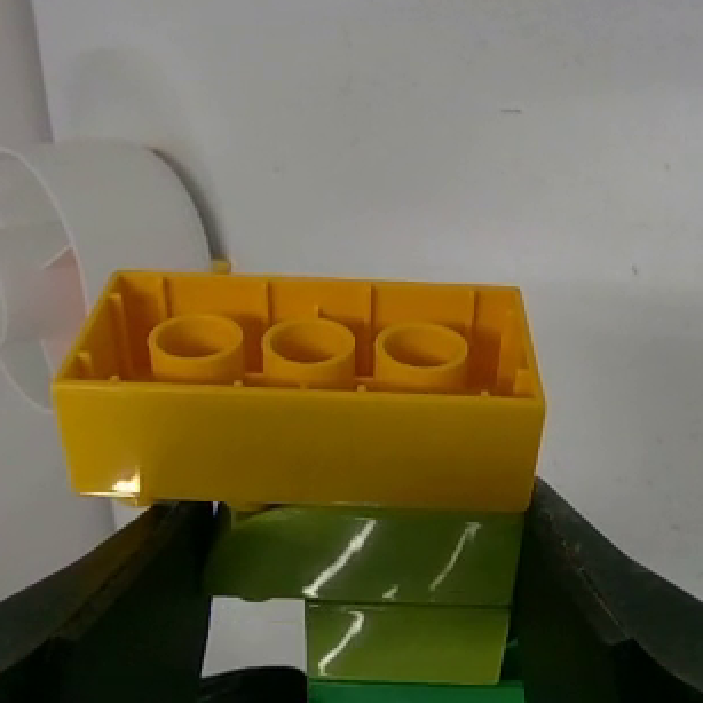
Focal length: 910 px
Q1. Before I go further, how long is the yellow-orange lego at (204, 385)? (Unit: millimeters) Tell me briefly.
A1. Physically, the yellow-orange lego at (204, 385) is about 63 mm in length.

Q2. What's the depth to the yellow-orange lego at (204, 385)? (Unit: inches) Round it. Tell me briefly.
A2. The distance between the lens and the yellow-orange lego at (204, 385) is 5 in.

